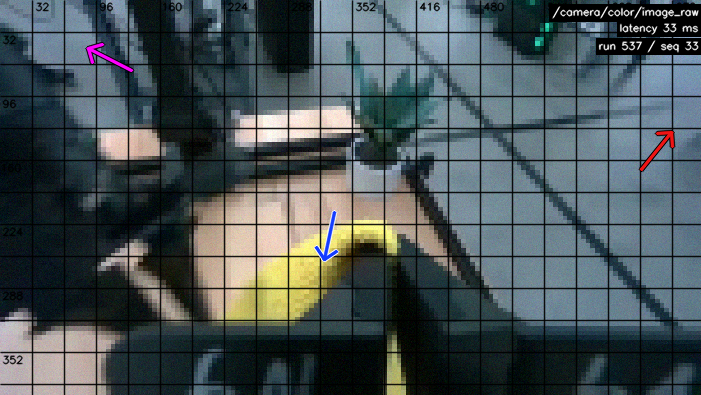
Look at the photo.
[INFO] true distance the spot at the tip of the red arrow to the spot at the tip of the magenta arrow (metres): 4.1
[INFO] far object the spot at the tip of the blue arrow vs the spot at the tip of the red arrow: spot at the tip of the red arrow
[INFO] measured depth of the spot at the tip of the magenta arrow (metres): 2.5
